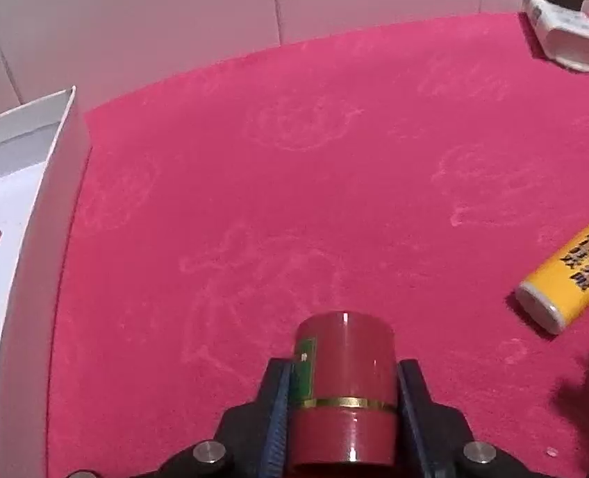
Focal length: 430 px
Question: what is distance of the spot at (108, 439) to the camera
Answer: 0.123 m

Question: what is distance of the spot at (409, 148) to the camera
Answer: 0.201 m

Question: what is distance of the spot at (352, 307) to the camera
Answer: 0.146 m

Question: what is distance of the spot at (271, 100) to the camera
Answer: 0.244 m

